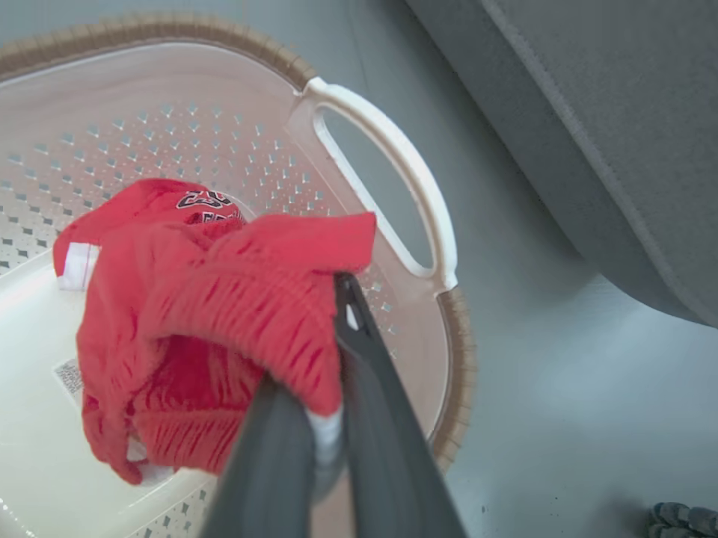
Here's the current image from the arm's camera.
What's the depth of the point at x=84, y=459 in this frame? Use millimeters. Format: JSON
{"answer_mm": 225}
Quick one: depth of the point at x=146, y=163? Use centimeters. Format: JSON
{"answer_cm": 22}
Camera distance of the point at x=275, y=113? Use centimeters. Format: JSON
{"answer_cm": 18}
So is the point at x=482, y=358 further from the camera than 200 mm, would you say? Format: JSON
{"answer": true}
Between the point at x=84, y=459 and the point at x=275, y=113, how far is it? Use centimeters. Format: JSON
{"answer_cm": 25}
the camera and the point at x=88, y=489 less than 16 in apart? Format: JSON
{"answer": true}
